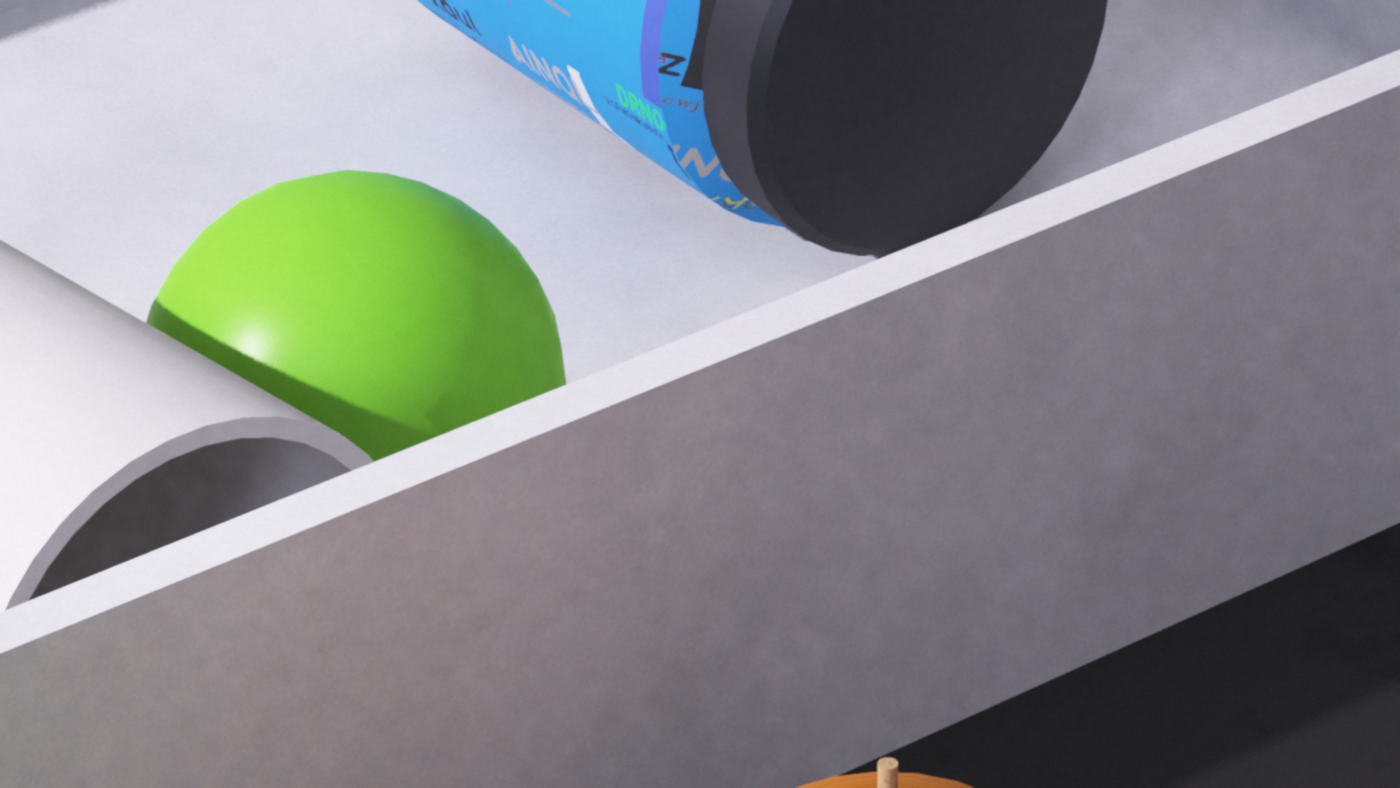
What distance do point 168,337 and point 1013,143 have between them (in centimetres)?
18.1

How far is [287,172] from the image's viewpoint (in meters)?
1.037

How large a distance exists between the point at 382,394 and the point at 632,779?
0.065 m

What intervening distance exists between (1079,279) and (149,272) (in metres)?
0.184

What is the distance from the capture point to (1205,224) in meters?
0.899

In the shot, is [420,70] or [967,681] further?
[420,70]

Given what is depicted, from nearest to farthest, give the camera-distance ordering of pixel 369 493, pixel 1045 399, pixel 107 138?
pixel 369 493 < pixel 1045 399 < pixel 107 138

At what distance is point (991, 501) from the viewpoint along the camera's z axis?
89.7 cm

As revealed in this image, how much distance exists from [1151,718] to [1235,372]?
50 millimetres

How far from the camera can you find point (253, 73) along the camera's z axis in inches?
41.89

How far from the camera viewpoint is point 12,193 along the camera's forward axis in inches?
40.64

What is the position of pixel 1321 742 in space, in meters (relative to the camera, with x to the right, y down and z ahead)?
(0.086, 0.048, 0.907)

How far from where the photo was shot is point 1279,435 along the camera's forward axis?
0.928 m

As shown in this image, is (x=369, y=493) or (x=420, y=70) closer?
(x=369, y=493)

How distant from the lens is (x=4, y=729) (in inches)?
31.60

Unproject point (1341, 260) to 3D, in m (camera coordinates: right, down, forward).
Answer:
(0.090, -0.019, 0.920)

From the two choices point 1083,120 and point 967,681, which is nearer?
point 967,681

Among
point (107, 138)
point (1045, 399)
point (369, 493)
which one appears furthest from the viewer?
point (107, 138)

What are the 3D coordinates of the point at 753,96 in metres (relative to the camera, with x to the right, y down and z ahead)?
(0.008, -0.044, 0.972)

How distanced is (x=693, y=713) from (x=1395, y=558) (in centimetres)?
12.4

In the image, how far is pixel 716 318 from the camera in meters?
0.998

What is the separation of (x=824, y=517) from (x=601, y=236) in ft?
0.496

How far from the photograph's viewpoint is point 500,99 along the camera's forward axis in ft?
3.464
